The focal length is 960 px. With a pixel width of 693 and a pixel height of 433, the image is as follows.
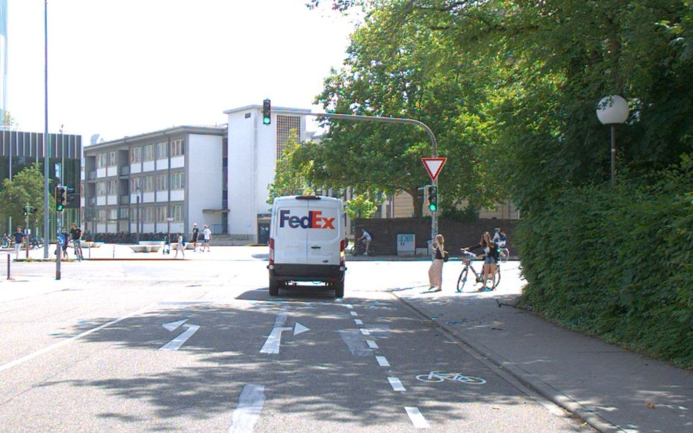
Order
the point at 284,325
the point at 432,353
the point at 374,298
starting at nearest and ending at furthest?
the point at 432,353, the point at 284,325, the point at 374,298

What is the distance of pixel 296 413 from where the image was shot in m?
8.51

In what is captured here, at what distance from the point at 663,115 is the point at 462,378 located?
980 centimetres

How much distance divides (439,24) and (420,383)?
62.5ft

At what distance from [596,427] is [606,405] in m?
0.94

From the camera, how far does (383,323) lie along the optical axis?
59.4 feet

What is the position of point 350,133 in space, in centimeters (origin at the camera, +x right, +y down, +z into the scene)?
(26, -518, 6338)

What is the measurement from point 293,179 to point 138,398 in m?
71.0

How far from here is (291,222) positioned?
2468cm

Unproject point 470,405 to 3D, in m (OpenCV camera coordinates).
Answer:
(1.17, 1.70, 9.21)

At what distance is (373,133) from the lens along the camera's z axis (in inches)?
2476

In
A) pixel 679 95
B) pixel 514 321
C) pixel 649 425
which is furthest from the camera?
pixel 679 95

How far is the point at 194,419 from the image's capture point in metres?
7.98

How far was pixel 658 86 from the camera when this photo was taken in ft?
68.6

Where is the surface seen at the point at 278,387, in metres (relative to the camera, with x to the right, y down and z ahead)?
(-0.71, 1.69, 9.92)

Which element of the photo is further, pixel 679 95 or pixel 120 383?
pixel 679 95

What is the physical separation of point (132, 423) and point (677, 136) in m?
14.4

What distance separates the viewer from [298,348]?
13.5 meters

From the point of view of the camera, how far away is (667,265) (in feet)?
43.3

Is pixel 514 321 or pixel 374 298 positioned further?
pixel 374 298

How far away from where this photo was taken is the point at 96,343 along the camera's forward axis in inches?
537

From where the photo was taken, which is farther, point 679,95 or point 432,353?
point 679,95

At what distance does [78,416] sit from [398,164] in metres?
53.5
